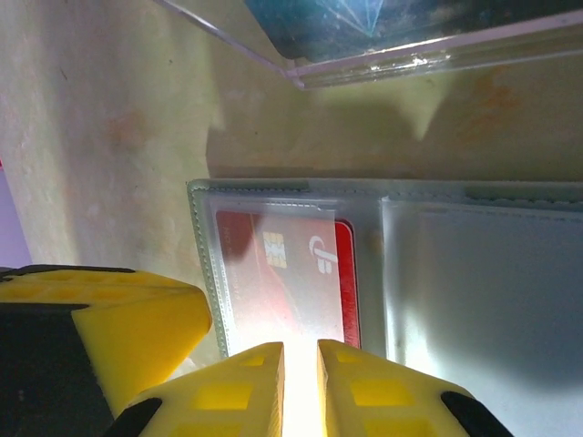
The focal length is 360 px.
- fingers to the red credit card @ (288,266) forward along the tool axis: 3.1 centimetres
